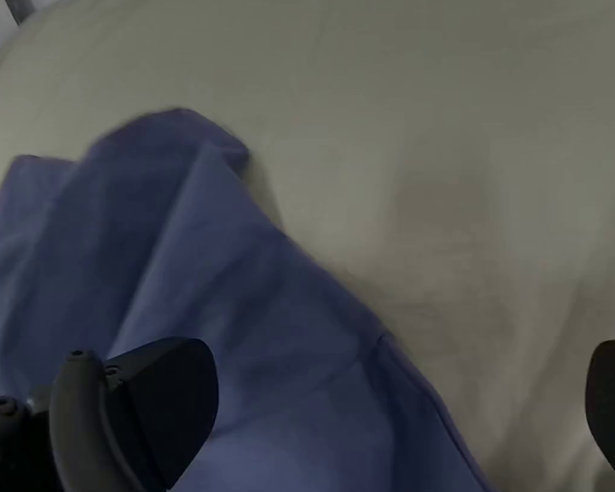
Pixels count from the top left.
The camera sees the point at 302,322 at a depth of 13.4 centimetres.
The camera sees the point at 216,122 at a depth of 20.7 centimetres.
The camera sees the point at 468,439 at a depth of 10.4 centimetres.
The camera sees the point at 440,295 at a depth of 12.9 centimetres.
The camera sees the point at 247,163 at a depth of 18.4 centimetres.
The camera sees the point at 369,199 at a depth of 15.6 centimetres.
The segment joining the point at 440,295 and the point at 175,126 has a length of 18.8 centimetres.
